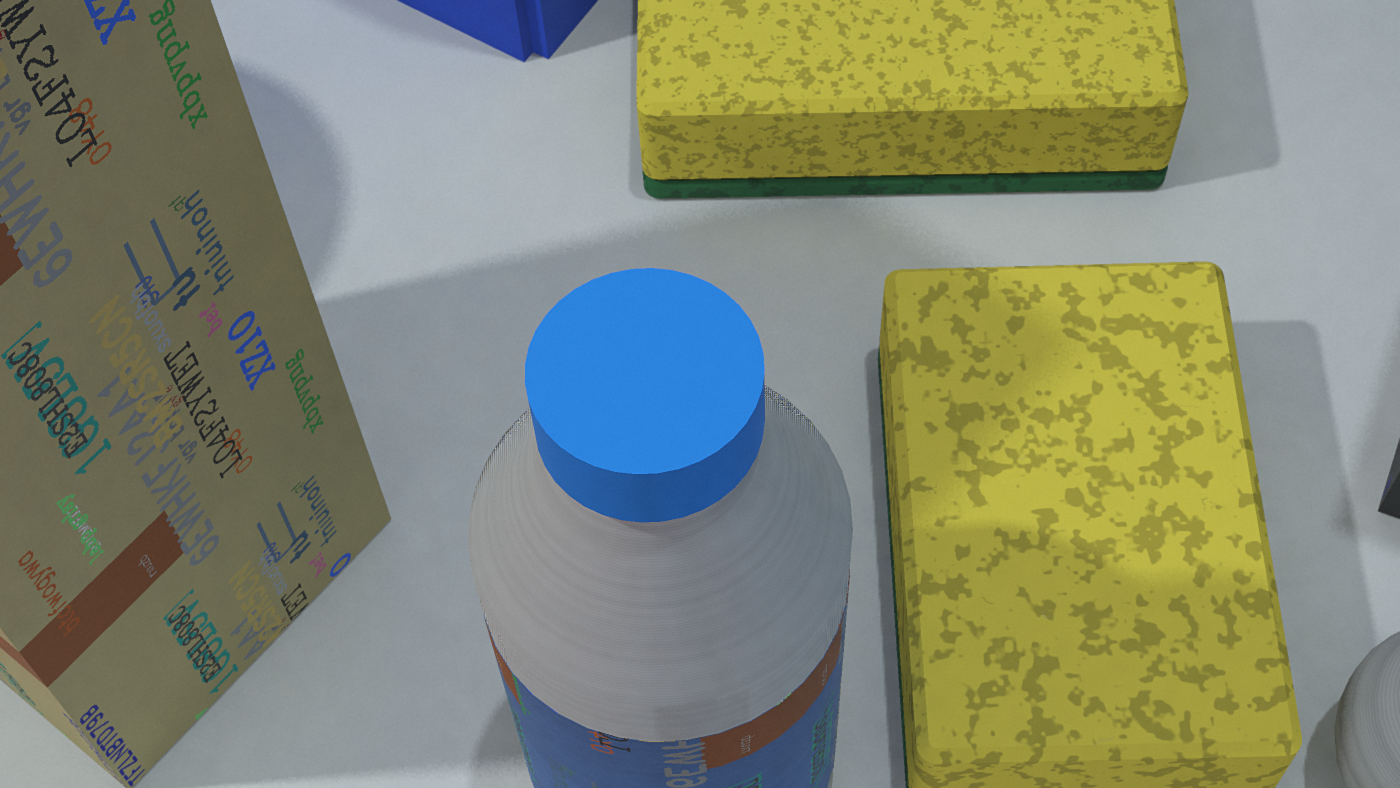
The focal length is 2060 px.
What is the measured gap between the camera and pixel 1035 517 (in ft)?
1.207

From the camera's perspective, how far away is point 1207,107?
452mm

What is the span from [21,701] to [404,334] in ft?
0.343

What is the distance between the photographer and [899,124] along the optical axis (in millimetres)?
420

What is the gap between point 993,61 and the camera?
42.0cm

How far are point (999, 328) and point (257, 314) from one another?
14.1cm

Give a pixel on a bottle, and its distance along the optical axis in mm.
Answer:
[663, 550], 266 mm

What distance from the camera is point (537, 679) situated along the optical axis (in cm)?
28.9

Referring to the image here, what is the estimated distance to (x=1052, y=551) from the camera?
1.196 ft

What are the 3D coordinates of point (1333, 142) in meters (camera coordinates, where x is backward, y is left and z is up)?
(-0.446, -0.137, 0.054)

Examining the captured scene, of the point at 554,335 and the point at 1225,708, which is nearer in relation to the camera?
the point at 554,335

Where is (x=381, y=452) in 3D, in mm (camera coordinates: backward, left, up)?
(-414, 64, -12)

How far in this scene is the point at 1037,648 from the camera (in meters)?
0.355

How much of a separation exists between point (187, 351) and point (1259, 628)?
0.186 meters

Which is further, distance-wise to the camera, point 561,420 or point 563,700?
point 563,700

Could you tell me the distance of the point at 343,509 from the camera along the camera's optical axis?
0.386 m

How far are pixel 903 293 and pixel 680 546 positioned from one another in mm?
138

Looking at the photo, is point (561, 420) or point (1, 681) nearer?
point (561, 420)
